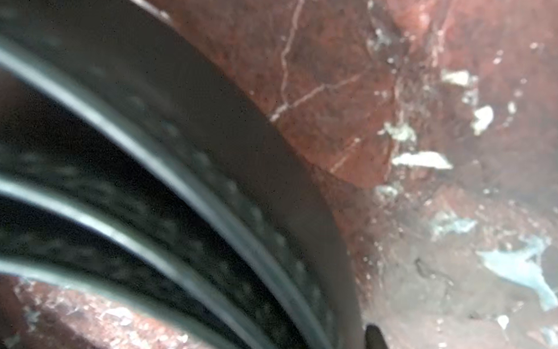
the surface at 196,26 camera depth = 0.074 m
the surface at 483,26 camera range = 0.063 m
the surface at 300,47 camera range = 0.072 m
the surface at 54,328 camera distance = 0.131 m
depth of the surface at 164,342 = 0.126 m
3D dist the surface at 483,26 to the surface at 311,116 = 0.037 m
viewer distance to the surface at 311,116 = 0.079 m
